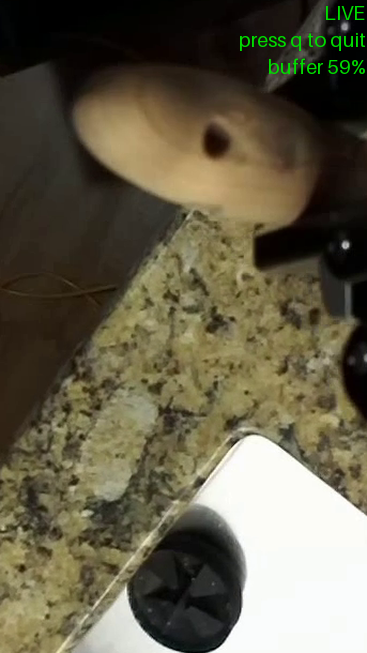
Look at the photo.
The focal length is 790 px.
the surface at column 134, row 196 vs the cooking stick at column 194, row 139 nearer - the cooking stick at column 194, row 139
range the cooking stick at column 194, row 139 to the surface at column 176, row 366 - 0.263 metres
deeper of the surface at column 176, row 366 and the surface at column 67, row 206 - the surface at column 67, row 206
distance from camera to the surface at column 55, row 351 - 1.328 metres
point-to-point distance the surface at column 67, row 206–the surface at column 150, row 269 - 0.930 metres
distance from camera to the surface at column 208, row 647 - 0.553 metres
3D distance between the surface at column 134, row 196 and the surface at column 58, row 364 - 0.309 metres
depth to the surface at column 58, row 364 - 1.329 metres
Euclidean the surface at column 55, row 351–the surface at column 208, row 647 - 0.829 metres
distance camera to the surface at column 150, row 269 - 0.383 metres
